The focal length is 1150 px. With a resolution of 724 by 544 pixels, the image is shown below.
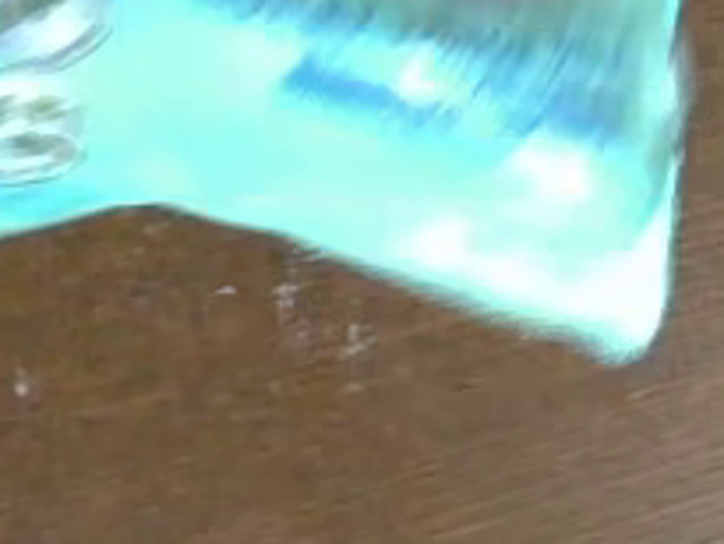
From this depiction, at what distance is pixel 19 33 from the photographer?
13.5 cm

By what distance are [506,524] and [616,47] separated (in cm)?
8.4

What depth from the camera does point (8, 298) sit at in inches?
7.37

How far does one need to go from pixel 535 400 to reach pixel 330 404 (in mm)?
34

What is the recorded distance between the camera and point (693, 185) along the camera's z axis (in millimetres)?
188

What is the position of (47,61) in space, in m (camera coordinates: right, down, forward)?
(-0.036, -0.024, 0.136)

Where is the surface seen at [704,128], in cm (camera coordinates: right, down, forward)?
(5.6, -2.3, 18.7)

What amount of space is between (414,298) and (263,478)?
3.9 cm

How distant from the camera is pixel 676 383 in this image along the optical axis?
0.19m

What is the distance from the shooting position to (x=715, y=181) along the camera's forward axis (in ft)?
0.62

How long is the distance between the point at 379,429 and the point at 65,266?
0.06 meters

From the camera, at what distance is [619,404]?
7.49 inches

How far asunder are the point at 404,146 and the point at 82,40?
0.04 m

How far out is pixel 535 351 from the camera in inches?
7.46

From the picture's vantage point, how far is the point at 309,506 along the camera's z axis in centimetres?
19.1

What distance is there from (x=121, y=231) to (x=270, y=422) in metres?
0.04

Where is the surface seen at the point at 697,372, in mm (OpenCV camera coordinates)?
(57, 17, 190)

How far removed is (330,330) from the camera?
0.19 meters
